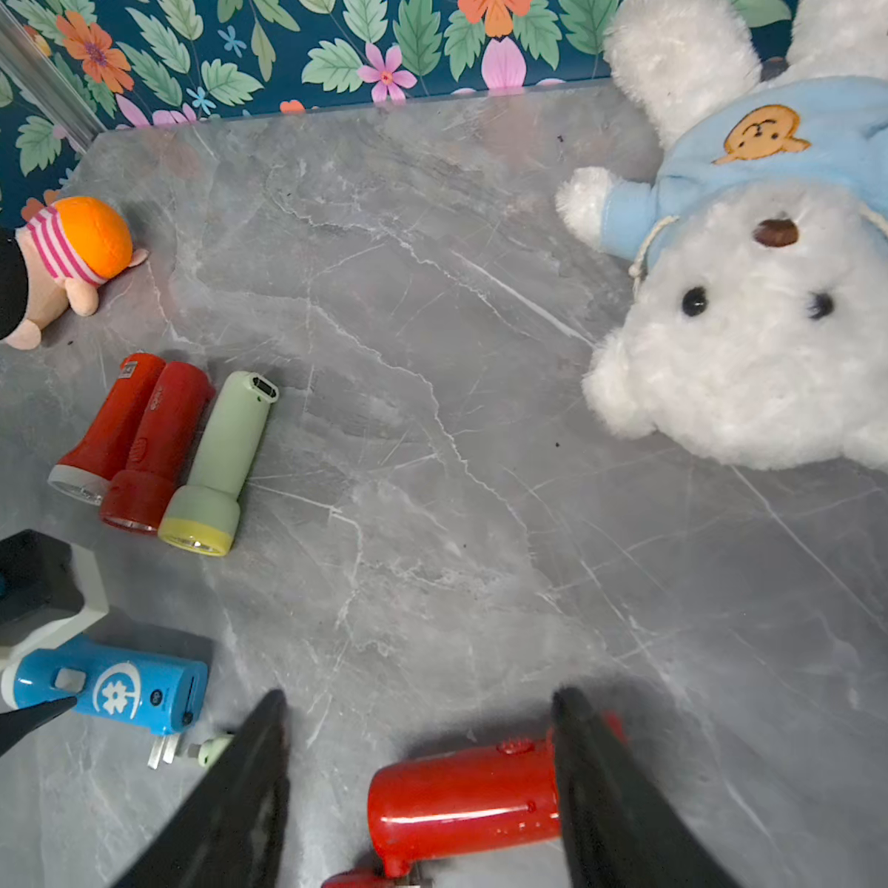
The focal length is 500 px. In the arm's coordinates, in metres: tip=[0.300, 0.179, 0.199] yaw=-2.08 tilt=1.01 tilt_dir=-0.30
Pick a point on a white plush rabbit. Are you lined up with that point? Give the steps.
White plush rabbit: at (775, 331)
Spot straight below the gripper: (524, 727)
Offset right in the picture ≈ 0.125 m
Offset up in the picture ≈ 0.131 m
Picture right, in the arm's axes = (cos(yaw), sin(yaw)) = (cos(-2.08), sin(-2.08)) = (-0.487, -0.873)
Picture up, in the arm's axes = (-sin(yaw), cos(yaw)) = (0.873, -0.487)
Move = offset right × picture right + offset up × picture up = 0.125 × (-0.487, -0.873) + 0.131 × (0.873, -0.487) = (0.053, -0.173) m
New position = tip + move = (0.300, 0.179) + (0.053, -0.173) = (0.353, 0.006) m
Distance to move = √(0.053² + (-0.173)²) = 0.181 m
Lined up (within 0.02 m)? 0.181 ≥ 0.02, so no
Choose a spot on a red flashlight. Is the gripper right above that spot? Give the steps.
Red flashlight: at (468, 808)
Spot straight below the gripper: (524, 727)
Offset right in the picture ≈ -0.023 m
Offset up in the picture ≈ -0.029 m
Picture right, in the arm's axes = (cos(yaw), sin(yaw)) = (cos(-2.08), sin(-2.08)) = (-0.487, -0.873)
Picture up, in the arm's axes = (-sin(yaw), cos(yaw)) = (0.873, -0.487)
Move = offset right × picture right + offset up × picture up = -0.023 × (-0.487, -0.873) + (-0.029) × (0.873, -0.487) = (-0.014, 0.034) m
New position = tip + move = (0.300, 0.179) + (-0.014, 0.034) = (0.286, 0.213) m
Distance to move = √((-0.014)² + 0.034²) = 0.037 m
Lined up (within 0.02 m)? 0.037 ≥ 0.02, so no
